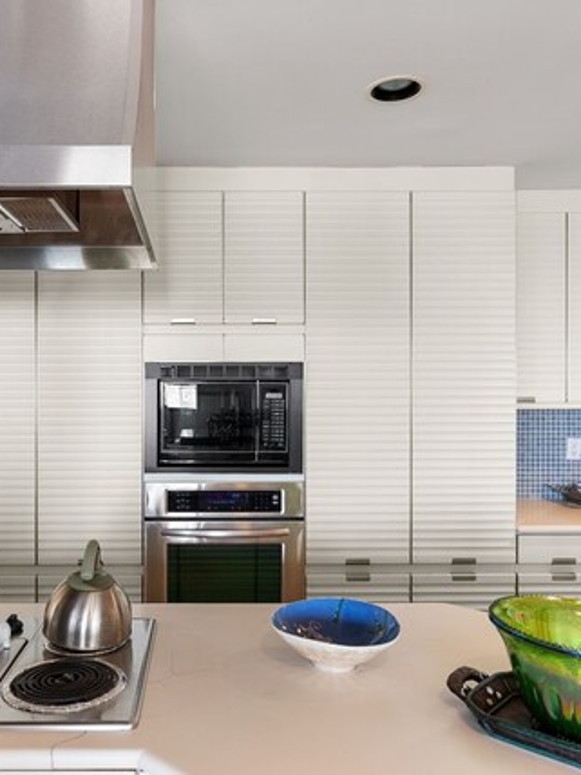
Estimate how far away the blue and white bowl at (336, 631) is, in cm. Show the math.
Endpoints: (271, 625), (400, 625)
True size ≈ 27.6 cm
Size in the image = 400 − 271 = 129 px
Focal length ≈ 630 px
Distance from the camera = focal length × true size ÷ size in the image = 630 × 27.6 ÷ 129 = 134.8 cm
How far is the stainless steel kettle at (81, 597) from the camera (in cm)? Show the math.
Endpoints: (90, 539), (90, 655)
True size ≈ 24.9 cm
Size in the image = 655 − 539 = 116 px
Distance from the camera = focal length × true size ÷ size in the image = 630 × 24.9 ÷ 116 = 135.2 cm
